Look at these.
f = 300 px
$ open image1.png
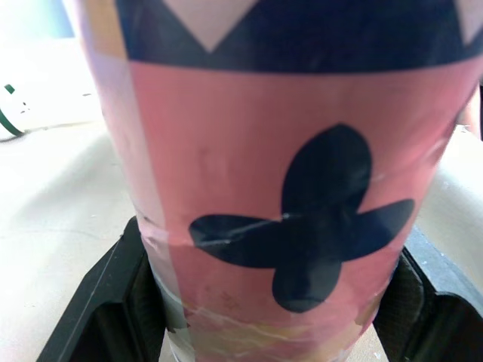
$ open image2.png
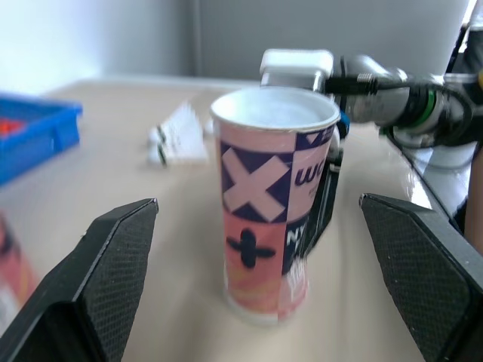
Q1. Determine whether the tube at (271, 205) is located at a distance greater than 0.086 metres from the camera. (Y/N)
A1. Y.

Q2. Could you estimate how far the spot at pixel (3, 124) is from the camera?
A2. 0.472 metres.

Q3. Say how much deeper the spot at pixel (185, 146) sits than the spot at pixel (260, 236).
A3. 0.248 metres.

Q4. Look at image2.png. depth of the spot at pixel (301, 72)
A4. 0.196 metres.

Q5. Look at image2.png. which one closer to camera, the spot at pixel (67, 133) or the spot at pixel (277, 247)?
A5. The spot at pixel (277, 247).

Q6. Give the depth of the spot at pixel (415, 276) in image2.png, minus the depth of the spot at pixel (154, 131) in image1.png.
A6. 0.025 metres.

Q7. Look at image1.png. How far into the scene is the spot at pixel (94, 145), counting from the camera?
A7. 0.222 metres.

